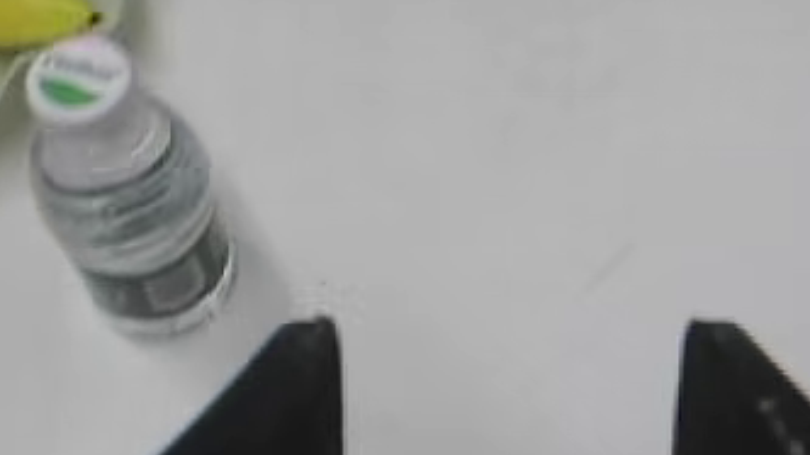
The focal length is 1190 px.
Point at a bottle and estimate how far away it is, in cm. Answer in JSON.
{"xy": [132, 188], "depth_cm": 39.3}
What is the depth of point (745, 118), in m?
0.568
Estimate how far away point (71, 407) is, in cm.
47.9
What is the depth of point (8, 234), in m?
0.514
